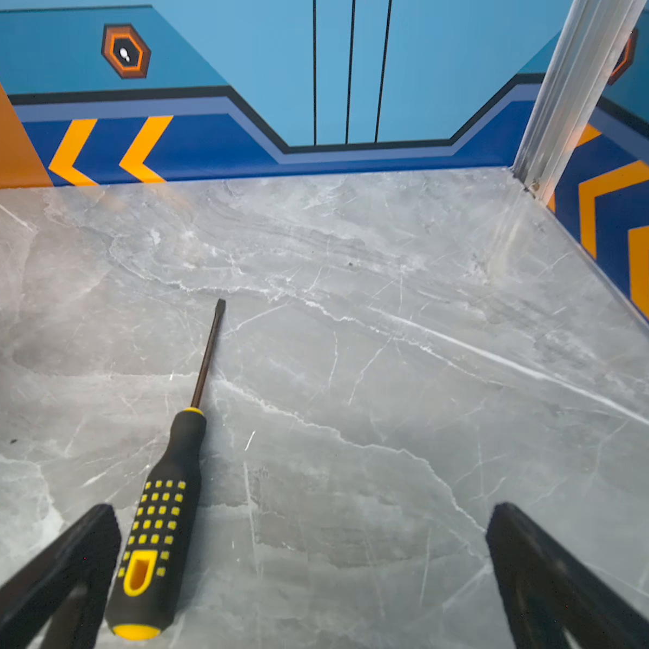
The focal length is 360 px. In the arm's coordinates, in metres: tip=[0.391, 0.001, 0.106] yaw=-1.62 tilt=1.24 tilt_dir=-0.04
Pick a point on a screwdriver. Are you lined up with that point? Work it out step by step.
Screwdriver: pixel (146, 589)
Spot straight below the gripper: (313, 595)
Offset right in the picture ~ -0.066 m
Offset up in the picture ~ -0.001 m
Picture right, in the arm's axes = (cos(yaw), sin(yaw)) = (cos(-1.62), sin(-1.62)) = (-0.049, -0.999)
Picture up, in the arm's axes = (-sin(yaw), cos(yaw)) = (0.999, -0.049)
Move = offset right * picture right + offset up * picture up = -0.066 * (-0.049, -0.999) + (-0.001) * (0.999, -0.049) = (0.002, 0.066) m
Target = tip + move = (0.391, 0.001) + (0.002, 0.066) = (0.393, 0.067) m
Length of the move = sqrt(0.002**2 + 0.066**2) = 0.066 m
Lined up (within 0.02 m)? 0.066 >= 0.02, so no
